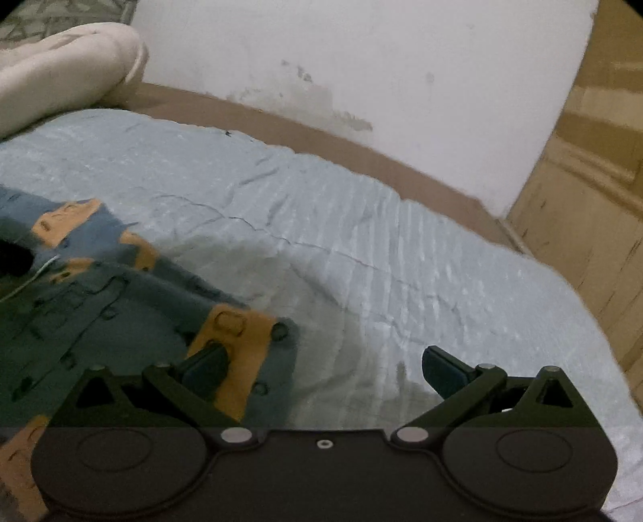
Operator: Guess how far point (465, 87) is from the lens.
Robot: 994 mm
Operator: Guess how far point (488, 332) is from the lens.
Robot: 272 mm
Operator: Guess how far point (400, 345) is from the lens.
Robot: 213 mm
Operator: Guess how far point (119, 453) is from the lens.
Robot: 40 mm
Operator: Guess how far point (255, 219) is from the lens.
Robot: 293 mm
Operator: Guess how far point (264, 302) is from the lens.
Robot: 205 mm
